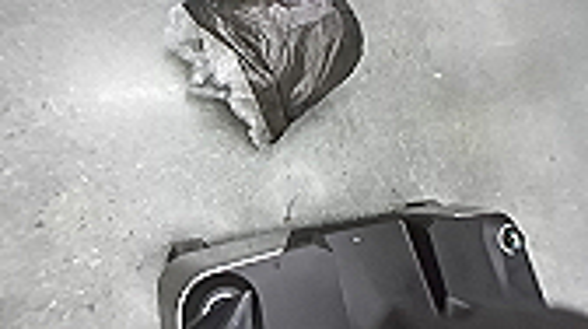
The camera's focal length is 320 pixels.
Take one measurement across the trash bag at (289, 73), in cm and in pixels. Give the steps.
Real size ≈ 34.8 cm
Edges: (194, 73), (351, 73)
Size in the image = 351 - 194 = 157 px
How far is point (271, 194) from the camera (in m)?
0.763
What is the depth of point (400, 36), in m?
1.011
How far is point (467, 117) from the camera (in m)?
1.069
